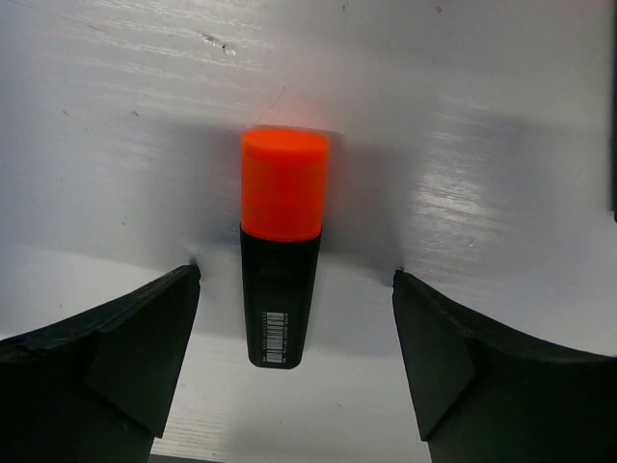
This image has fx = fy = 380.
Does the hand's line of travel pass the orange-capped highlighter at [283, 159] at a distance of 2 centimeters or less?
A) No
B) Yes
A
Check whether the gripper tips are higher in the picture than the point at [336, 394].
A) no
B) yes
B
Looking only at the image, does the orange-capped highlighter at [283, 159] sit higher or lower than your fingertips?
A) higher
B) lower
A
